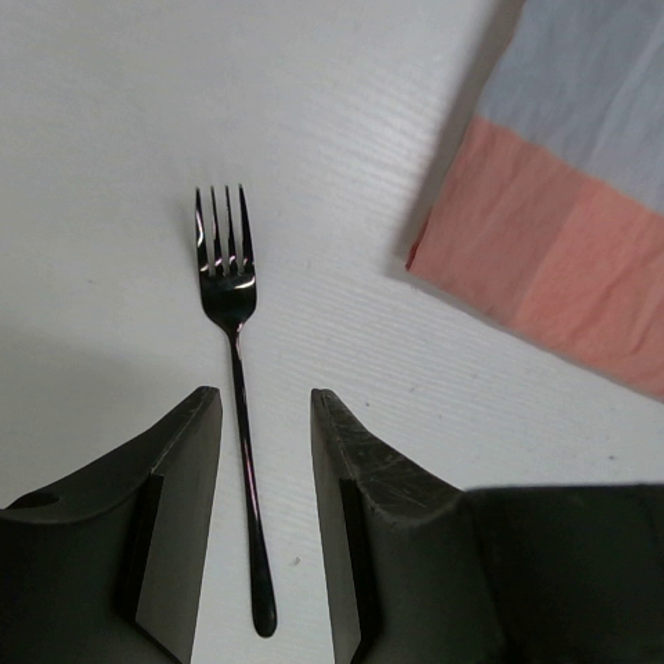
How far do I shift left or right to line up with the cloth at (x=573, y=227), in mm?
Right 133 mm
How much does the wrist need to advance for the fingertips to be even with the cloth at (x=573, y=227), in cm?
About 10.4 cm
